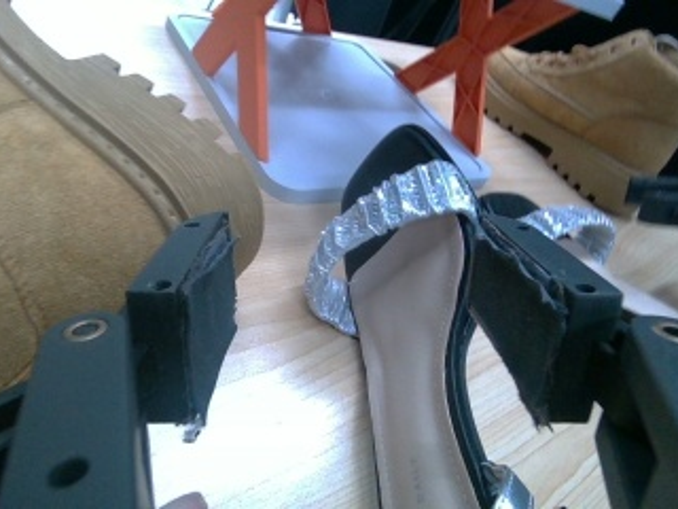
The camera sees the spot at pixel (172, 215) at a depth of 0.162m.
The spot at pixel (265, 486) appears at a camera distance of 0.184m.
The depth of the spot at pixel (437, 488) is 0.170m.
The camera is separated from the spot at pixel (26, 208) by 0.132m.
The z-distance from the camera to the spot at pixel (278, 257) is 0.274m.
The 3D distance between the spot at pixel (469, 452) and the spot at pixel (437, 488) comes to 0.020m.
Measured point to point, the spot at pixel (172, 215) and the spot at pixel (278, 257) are 0.115m apart.
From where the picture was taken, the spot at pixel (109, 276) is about 0.148m away.
